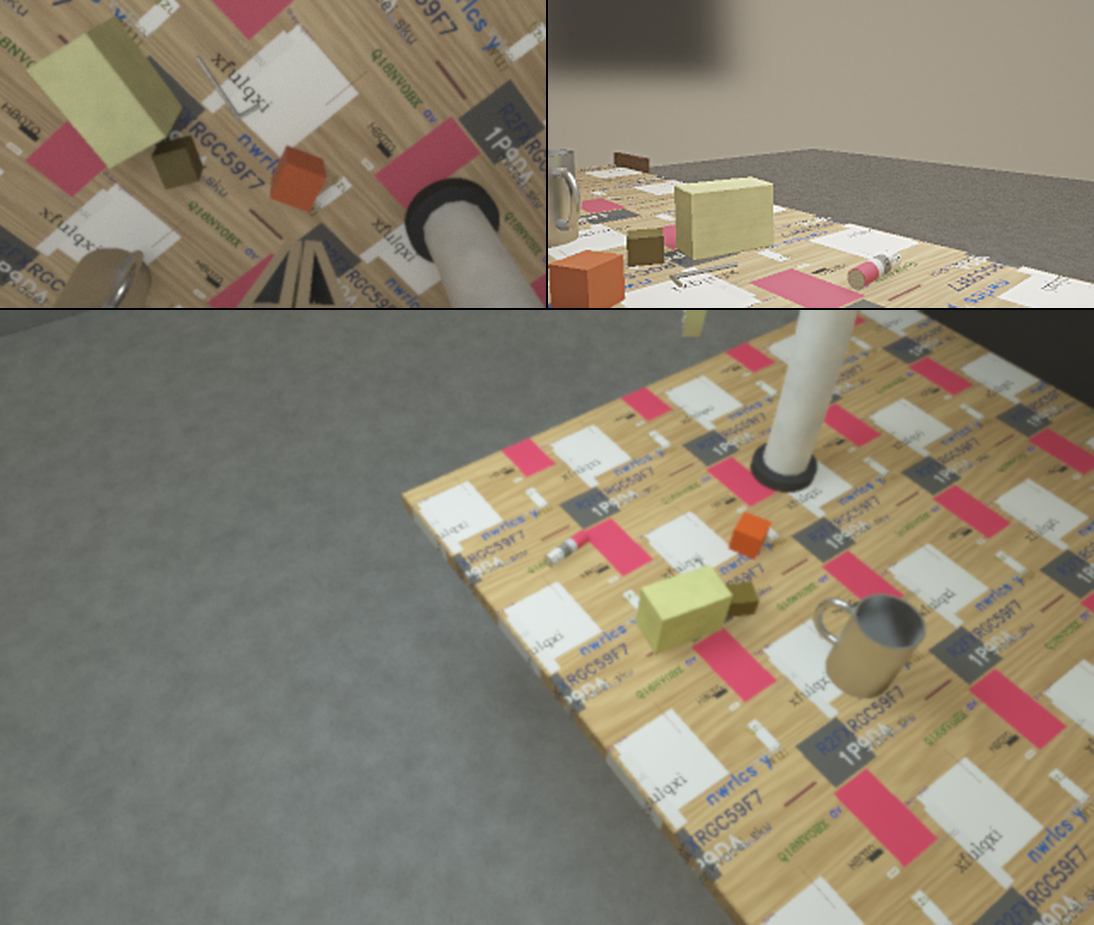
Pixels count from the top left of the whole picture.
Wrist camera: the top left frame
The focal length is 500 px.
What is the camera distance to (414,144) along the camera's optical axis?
45.2 cm

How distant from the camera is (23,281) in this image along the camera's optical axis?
0.524 m

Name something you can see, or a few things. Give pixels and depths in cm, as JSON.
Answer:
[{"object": "block", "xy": [108, 91], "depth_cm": 36.6}, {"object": "hex key", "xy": [223, 94], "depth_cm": 43.2}, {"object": "cube", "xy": [298, 178], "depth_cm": 42.8}]

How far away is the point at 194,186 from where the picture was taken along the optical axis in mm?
475

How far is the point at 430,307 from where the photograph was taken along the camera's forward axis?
1.754 feet

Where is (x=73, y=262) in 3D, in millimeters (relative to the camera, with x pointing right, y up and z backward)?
(-191, -104, -514)

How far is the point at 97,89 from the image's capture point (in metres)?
0.366

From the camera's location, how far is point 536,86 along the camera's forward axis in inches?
16.73

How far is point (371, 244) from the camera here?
0.500m

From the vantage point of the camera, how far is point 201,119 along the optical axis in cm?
44.6
